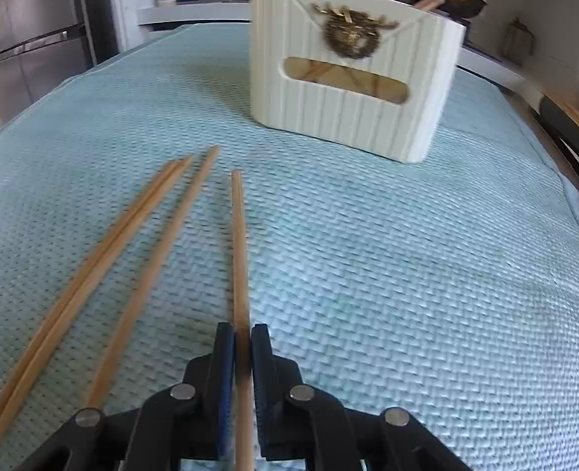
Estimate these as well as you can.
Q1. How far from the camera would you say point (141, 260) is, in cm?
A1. 14.9 centimetres

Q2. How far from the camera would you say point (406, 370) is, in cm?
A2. 12.6 centimetres

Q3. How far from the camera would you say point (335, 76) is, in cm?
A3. 20.4 centimetres

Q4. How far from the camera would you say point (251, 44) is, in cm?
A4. 20.9 centimetres

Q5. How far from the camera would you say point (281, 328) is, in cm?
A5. 13.4 centimetres

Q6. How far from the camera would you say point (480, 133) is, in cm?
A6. 32.2 centimetres

